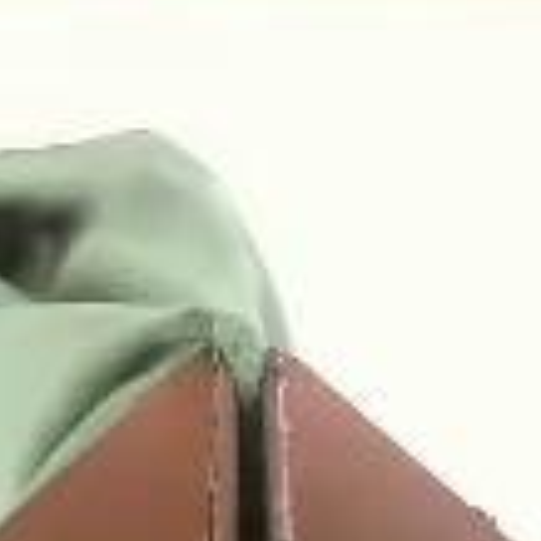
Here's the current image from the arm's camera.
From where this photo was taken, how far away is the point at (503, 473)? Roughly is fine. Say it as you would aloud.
five hundred twenty-two millimetres

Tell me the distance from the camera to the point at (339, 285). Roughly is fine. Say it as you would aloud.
five hundred twenty-seven millimetres

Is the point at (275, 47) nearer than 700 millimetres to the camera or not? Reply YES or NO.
YES

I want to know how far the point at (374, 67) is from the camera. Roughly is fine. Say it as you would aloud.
five hundred fifty-four millimetres

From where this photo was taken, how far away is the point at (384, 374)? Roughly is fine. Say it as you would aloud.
five hundred twenty-one millimetres

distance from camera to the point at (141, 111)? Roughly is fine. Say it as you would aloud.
five hundred twenty-five millimetres

